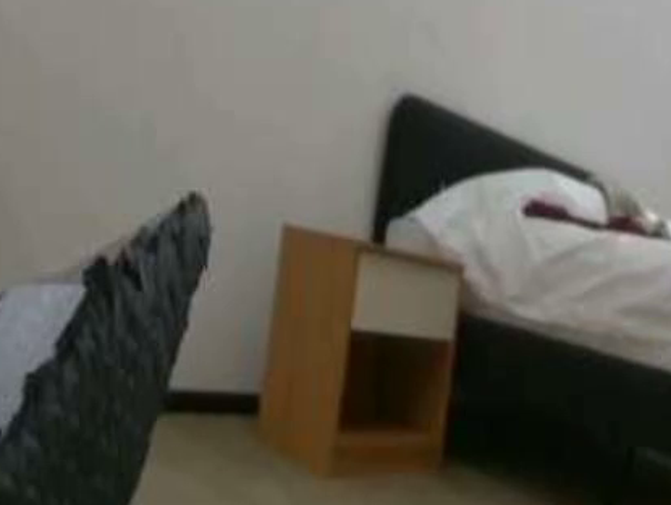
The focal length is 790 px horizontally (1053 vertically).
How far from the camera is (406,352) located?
2094 mm

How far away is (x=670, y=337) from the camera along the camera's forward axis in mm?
1600

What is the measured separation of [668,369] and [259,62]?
1.216 m

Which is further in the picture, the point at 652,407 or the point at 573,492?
the point at 573,492

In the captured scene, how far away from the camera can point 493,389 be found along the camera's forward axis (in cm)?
201.6

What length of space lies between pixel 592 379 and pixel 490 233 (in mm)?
431

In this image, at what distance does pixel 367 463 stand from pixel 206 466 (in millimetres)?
384

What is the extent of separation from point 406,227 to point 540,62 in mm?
927

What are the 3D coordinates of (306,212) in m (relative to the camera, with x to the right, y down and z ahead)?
(-0.073, -0.086, 2.303)

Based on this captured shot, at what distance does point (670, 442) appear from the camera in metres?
1.608

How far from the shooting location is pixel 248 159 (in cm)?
218.7

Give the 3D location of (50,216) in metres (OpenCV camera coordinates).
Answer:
(-0.630, -0.063, 1.915)

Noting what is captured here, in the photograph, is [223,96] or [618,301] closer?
[618,301]

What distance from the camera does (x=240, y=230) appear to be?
86.35 inches

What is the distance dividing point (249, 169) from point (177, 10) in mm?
359

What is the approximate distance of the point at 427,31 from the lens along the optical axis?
8.115 ft

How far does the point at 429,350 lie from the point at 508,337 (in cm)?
20.7

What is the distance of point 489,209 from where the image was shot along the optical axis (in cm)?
215.5

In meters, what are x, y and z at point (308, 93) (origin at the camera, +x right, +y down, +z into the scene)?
(-0.068, -0.338, 2.263)

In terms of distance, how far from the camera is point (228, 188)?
2.164 m
